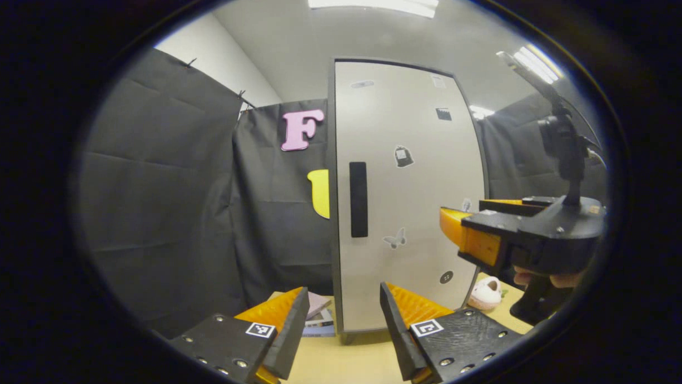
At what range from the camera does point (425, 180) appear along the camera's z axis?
0.343 m

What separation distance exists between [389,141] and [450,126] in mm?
179

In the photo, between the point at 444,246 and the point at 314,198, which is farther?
the point at 314,198

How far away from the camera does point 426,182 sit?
34.3cm

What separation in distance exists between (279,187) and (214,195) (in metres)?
0.406

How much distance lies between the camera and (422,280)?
0.339m

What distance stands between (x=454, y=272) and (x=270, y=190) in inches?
38.61

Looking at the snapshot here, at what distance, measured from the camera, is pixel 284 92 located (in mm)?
2633

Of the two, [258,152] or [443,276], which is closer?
[443,276]

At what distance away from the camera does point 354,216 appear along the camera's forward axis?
33.8 centimetres

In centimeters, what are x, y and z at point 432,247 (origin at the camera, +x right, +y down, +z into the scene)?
(20.2, 14.0, 34.0)

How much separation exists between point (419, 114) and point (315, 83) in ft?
9.265

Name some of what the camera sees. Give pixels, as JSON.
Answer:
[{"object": "table", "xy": [344, 368]}]

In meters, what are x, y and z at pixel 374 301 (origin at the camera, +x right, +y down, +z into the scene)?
(0.079, 0.290, 0.337)

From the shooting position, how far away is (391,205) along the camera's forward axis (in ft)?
1.118

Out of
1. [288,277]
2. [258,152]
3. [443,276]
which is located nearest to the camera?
[443,276]

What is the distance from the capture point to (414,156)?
0.345 metres

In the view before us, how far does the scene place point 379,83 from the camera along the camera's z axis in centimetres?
35.3
